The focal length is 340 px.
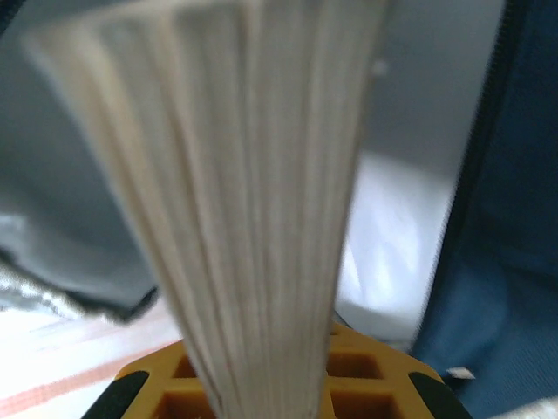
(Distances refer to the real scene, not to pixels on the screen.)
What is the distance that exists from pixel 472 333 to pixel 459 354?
0.043 feet

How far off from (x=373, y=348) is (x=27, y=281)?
0.146 metres

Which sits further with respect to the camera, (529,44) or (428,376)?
(529,44)

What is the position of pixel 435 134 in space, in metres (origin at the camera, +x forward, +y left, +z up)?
(0.181, -0.083, 0.039)

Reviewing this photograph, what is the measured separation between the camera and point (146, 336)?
27.96 inches

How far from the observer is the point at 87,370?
660 millimetres

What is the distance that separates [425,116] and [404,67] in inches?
1.18

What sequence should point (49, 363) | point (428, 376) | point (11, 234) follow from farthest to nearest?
point (49, 363) → point (11, 234) → point (428, 376)

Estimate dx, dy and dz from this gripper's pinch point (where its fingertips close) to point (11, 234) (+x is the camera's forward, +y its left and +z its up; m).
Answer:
(0.041, 0.108, 0.025)

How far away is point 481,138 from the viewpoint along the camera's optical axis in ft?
0.366

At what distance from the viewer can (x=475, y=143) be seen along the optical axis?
0.114 m

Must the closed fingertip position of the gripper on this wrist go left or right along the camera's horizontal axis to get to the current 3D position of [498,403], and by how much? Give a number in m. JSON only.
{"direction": "right", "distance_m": 0.084}

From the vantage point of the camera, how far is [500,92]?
0.103m

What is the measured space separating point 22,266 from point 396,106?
0.658 feet

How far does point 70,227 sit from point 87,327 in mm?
630

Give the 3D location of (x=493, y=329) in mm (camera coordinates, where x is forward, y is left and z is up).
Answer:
(120, -76, -43)

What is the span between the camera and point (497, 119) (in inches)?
4.17

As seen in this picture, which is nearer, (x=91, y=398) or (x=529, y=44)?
(x=529, y=44)

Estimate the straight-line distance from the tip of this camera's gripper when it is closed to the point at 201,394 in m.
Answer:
0.039

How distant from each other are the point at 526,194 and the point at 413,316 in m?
0.142

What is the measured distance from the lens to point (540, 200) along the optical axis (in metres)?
0.103

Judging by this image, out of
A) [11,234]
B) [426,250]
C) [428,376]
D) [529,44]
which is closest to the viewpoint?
[428,376]

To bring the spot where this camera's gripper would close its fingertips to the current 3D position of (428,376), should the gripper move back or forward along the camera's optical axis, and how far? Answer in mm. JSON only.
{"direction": "back", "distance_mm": 32}

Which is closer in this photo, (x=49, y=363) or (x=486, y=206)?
(x=486, y=206)

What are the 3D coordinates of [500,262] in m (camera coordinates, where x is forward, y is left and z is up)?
(0.117, -0.076, -0.019)

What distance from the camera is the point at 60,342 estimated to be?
64.4 cm

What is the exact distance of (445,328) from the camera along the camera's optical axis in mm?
134
